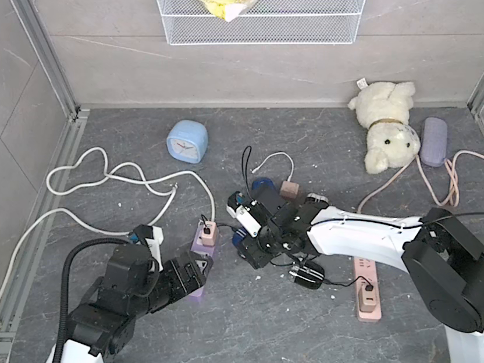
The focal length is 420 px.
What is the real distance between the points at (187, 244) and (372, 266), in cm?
40.8
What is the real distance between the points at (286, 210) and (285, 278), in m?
0.24
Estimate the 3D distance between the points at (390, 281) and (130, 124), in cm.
78.3
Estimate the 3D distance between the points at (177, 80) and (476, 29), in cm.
80.1
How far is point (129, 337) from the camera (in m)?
0.62
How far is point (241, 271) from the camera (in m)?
0.92
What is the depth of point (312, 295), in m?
0.88
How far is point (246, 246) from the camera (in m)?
0.82
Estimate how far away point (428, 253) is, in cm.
50.6
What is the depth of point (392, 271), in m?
0.92
